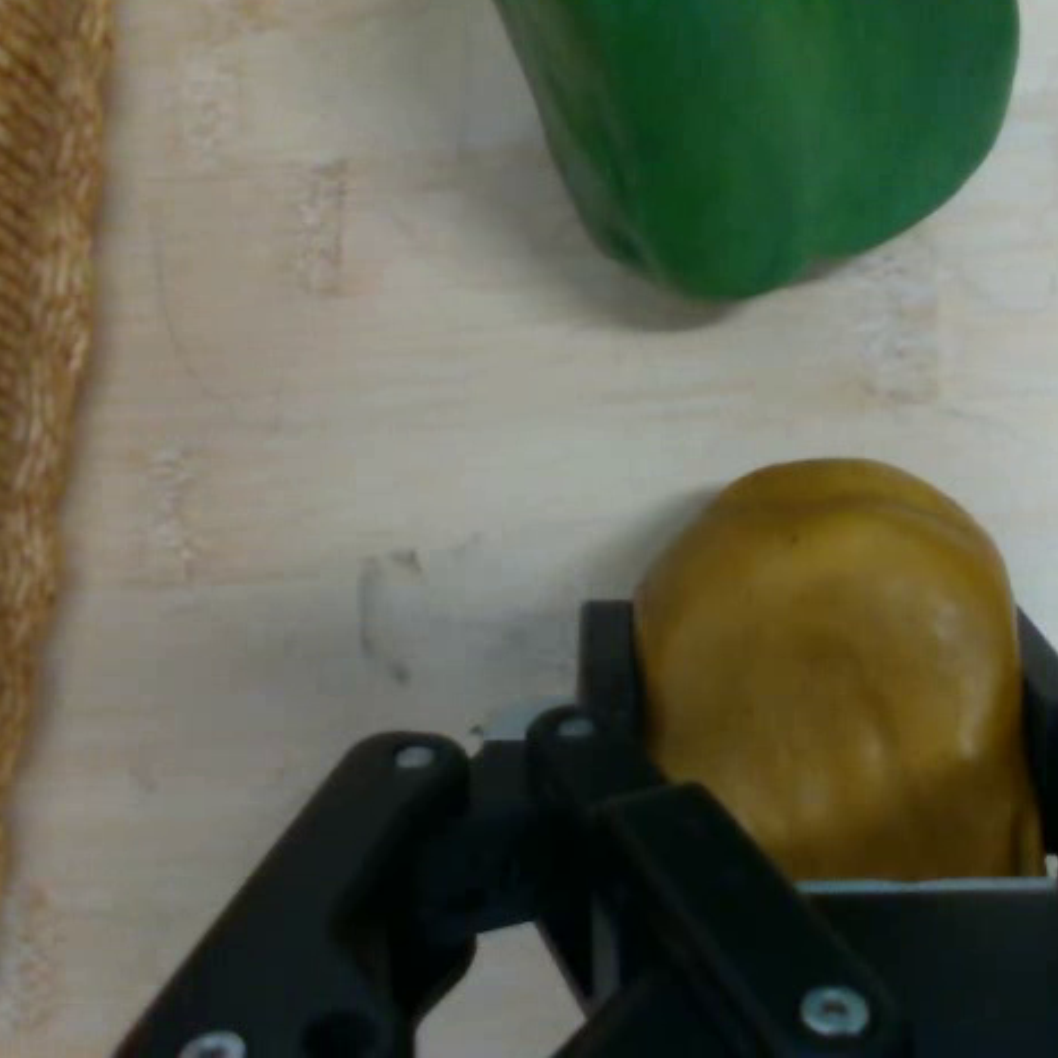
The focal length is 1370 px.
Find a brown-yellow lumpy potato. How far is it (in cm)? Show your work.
Position in the image: (829, 632)
Opposite edges: (648, 694), (1018, 658)
Size in the image = √((1018 - 648)² + (694 - 658)²) = 372 px
Actual size ≈ 4.5 cm
Depth = focal length × actual size / size in the image = 1370 × 4.5 / 372 = 16.6 cm
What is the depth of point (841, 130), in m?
0.183
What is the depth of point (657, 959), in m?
0.108
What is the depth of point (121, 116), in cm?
25.2
